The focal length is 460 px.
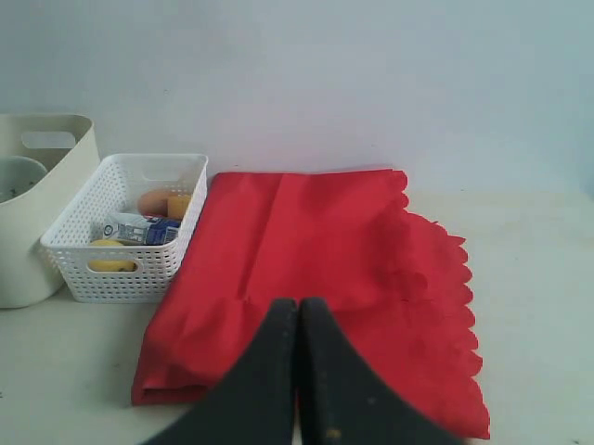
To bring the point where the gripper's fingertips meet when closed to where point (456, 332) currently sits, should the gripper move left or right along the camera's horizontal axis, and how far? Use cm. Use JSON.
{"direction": "right", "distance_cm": 16.4}

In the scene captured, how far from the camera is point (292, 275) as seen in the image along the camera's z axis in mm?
550

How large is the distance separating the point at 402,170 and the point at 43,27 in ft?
1.788

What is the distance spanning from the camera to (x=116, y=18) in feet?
1.985

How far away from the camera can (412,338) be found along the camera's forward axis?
447 mm

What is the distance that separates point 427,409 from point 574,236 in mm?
387

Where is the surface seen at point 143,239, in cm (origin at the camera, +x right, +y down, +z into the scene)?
(-18.5, 4.3, 56.0)

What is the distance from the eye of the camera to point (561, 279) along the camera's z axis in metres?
0.559

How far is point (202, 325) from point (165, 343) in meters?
0.041

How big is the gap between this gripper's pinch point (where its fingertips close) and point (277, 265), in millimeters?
445

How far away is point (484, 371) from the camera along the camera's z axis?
0.452 m

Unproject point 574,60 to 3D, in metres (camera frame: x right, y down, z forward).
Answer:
(0.369, -0.190, 0.610)

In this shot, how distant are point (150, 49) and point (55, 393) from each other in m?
0.435

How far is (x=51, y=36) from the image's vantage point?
62.2 centimetres

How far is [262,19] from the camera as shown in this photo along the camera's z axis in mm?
597

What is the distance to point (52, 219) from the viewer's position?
20.23 inches

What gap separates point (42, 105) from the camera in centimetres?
67.9

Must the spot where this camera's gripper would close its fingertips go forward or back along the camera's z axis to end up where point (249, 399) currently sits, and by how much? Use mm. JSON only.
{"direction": "back", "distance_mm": 48}

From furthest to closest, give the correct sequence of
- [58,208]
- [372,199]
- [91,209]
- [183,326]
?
[372,199], [91,209], [58,208], [183,326]

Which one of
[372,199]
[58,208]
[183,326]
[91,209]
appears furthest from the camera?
[372,199]

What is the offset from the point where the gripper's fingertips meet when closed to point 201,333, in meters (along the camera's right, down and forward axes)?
(-0.090, 0.093, 0.324)

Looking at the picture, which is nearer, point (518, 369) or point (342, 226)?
point (518, 369)

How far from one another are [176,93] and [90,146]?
14.2 centimetres

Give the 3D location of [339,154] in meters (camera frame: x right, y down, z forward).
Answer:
(0.068, -0.077, 0.706)

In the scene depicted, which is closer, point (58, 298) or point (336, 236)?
point (58, 298)

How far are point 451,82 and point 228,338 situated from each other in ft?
1.481
